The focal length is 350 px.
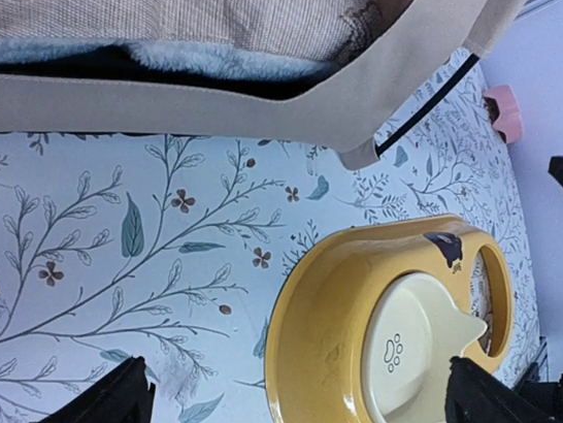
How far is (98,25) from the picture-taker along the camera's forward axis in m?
0.128

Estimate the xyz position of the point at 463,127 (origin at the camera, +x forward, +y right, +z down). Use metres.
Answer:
(0.488, 0.284, -0.131)

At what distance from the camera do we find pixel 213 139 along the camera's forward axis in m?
0.225

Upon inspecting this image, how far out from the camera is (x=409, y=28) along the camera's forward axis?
15.8cm

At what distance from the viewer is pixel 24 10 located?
104mm

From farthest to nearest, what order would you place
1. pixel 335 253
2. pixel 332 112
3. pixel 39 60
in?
pixel 335 253, pixel 332 112, pixel 39 60

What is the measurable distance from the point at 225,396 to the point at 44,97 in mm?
185

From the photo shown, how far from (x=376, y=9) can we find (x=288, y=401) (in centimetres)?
25.1

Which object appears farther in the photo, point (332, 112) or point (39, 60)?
point (332, 112)

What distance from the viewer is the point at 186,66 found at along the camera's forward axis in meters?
0.180

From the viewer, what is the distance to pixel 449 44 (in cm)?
17.2

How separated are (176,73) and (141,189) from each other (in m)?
0.068

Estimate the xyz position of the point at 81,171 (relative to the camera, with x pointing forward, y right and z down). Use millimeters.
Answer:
(170, -109, -21)

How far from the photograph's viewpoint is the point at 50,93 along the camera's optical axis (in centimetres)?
12.4

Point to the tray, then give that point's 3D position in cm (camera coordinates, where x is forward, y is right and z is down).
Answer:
(321, 344), at (20.3, 2.4, 8.1)

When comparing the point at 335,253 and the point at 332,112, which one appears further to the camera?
the point at 335,253

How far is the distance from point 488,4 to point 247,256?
0.685ft

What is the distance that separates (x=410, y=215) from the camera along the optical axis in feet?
1.114
